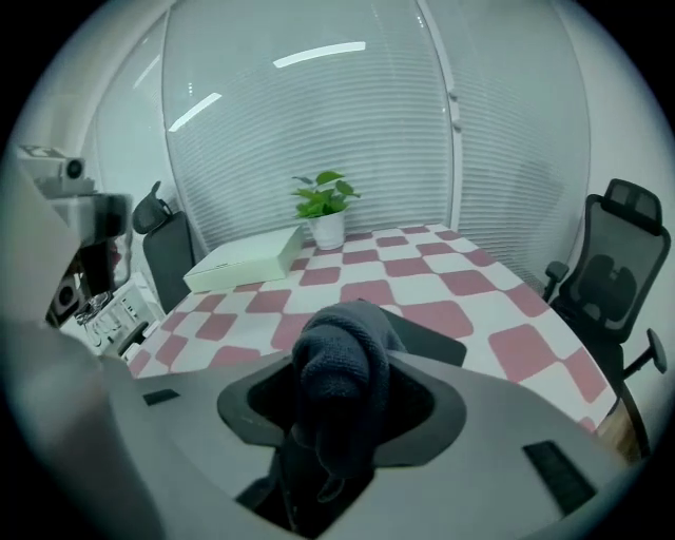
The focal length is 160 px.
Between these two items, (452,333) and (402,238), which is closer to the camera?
(452,333)

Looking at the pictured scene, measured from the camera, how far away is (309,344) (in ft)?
0.251

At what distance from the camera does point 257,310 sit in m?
0.261

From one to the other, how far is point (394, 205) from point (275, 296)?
47.4cm

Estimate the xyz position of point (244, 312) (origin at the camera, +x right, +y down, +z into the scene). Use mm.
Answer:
(-175, 79, 262)

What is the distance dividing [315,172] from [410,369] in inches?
22.19

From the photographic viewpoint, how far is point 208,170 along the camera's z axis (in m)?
0.466

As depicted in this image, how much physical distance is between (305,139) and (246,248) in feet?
1.279

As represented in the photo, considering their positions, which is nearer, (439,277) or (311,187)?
(439,277)

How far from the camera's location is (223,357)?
18.0cm

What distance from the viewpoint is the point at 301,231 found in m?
0.503

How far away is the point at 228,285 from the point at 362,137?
577mm

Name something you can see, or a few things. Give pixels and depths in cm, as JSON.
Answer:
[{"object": "cloth", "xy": [339, 359], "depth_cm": 6.7}, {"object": "notebook", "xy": [432, 339], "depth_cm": 14.4}]

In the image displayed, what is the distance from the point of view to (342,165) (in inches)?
18.09

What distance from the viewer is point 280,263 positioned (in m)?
0.329

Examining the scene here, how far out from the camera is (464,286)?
0.217 meters

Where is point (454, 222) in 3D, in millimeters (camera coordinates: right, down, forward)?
(414, -174, 491)

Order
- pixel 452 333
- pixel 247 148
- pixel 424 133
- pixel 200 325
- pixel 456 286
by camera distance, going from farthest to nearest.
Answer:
pixel 247 148 > pixel 424 133 > pixel 200 325 > pixel 456 286 > pixel 452 333
